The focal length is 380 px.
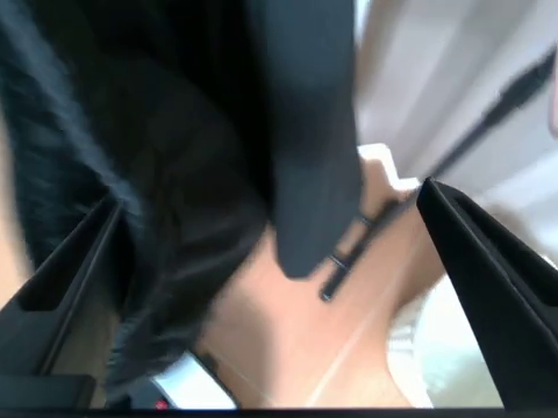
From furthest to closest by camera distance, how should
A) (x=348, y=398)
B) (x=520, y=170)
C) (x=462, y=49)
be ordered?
(x=348, y=398)
(x=520, y=170)
(x=462, y=49)

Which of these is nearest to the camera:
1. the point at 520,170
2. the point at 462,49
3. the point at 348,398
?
the point at 462,49

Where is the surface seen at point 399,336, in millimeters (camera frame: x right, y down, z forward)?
(302, 319, 966)

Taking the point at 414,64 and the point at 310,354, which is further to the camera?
the point at 310,354

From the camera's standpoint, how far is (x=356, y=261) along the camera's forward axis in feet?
3.843

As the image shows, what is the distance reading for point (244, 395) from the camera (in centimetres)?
106.3

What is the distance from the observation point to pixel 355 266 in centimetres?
117.1

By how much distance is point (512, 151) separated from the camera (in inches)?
36.58

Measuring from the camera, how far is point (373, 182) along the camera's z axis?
4.230 feet

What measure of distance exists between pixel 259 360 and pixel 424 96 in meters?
0.847

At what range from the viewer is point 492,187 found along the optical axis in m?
1.038

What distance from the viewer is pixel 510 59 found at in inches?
29.09

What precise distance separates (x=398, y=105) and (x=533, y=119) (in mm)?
311

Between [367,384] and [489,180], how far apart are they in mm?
656

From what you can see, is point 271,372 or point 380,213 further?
point 380,213

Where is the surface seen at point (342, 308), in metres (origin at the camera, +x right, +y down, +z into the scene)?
(0.192, 0.300, 1.157)

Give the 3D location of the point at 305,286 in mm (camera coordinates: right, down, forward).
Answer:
(81, 237, 1170)

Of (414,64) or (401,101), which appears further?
(401,101)

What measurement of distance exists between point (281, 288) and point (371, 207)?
396 mm

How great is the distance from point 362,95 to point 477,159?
14.05 inches

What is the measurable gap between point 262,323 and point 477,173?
74.2 cm

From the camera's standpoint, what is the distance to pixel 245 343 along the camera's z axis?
3.643 ft

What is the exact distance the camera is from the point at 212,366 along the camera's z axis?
1083 mm
